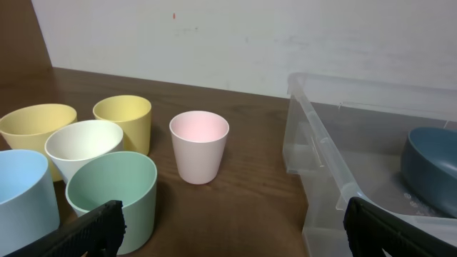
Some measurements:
Which is the more distant of the green cup at pixel (x=116, y=177) and the pink cup at pixel (x=198, y=128)? Return JSON.
Answer: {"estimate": "pink cup"}
Give me the longest visible dimension of the pink cup at pixel (x=198, y=128). [metres] Return JSON.
Answer: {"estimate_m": 0.101}
Is the pink cup at pixel (x=198, y=128)'s width under 0.1 m? Return JSON.
Answer: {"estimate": true}
How far away does the white cup at pixel (x=89, y=138) sit from the point where this was shot, in metres? Return JSON.
Answer: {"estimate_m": 0.291}
Give the depth of the yellow cup at pixel (x=29, y=124) relative to the camera. [metres] Return JSON.
Answer: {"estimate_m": 0.303}
